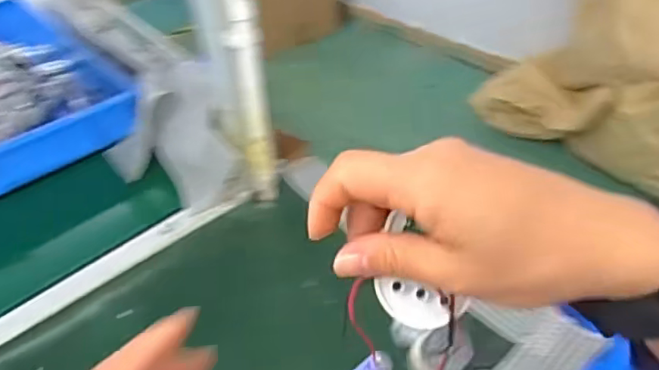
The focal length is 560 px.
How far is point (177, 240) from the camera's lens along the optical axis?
0.673 metres

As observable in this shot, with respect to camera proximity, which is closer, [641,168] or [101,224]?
[101,224]

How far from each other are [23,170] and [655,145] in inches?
62.09

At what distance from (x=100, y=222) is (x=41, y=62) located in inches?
15.33

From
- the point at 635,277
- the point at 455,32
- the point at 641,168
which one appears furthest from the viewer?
the point at 455,32

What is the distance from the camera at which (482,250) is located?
0.739 feet

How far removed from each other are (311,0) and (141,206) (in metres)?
1.777

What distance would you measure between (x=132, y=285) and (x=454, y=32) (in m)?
2.436

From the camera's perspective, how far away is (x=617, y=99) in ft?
5.330

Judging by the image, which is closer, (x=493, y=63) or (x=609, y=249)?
(x=609, y=249)

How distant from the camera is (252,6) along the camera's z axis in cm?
56.9

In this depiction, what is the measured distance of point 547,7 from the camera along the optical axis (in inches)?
98.70

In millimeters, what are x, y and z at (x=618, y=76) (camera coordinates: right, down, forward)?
(861, -330, 1726)

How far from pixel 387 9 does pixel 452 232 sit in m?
2.675

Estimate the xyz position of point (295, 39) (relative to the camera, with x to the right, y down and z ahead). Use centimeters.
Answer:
(-15.6, -64.8, 246.5)

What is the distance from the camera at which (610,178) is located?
5.738ft

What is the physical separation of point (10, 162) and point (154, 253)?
266mm

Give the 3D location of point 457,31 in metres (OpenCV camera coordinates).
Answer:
(0.616, -0.752, 2.747)

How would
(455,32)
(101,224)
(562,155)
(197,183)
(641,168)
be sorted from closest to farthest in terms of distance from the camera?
(197,183) < (101,224) < (641,168) < (562,155) < (455,32)

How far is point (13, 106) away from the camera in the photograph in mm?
884

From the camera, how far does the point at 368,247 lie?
0.849 feet

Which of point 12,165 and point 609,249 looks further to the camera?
point 12,165

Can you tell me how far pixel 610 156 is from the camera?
5.602ft
